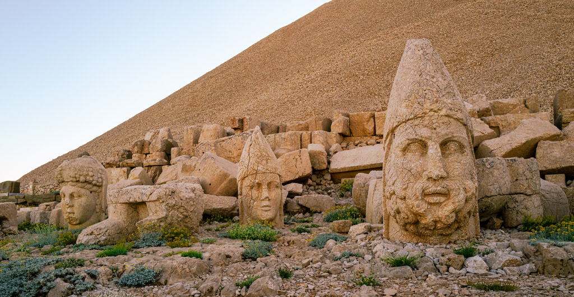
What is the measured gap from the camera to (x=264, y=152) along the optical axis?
8.83 meters

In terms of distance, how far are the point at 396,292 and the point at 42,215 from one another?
10.8 metres

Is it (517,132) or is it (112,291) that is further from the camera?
(517,132)

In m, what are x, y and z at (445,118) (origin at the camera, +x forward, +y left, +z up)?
(5.72, -2.23, 0.42)

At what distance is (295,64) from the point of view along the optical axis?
51.2m

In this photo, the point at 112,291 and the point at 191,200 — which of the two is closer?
the point at 112,291

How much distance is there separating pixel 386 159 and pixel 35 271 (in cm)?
495

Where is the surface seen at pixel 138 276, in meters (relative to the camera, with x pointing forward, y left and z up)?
(5.05, 1.84, -1.59)

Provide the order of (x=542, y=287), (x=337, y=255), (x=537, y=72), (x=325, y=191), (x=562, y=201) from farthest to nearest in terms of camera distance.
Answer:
(x=537, y=72)
(x=325, y=191)
(x=562, y=201)
(x=337, y=255)
(x=542, y=287)

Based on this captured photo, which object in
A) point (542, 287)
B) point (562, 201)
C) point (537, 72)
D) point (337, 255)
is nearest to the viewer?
point (542, 287)

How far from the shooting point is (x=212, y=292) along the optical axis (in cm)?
464

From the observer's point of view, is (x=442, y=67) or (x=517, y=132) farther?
(x=517, y=132)

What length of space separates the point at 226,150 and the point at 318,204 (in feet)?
17.8

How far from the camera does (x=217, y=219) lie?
384 inches

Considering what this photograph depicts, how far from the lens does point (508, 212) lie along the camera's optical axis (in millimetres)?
6859

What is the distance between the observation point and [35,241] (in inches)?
306

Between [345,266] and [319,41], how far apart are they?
5255cm

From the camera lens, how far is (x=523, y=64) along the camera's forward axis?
26531mm

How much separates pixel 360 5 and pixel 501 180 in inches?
2366

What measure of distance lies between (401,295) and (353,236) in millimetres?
2446

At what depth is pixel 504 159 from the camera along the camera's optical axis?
6.96 m

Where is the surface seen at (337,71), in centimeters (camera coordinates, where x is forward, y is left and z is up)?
(4025, -496, 760)

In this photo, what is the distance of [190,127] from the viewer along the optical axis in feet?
59.5
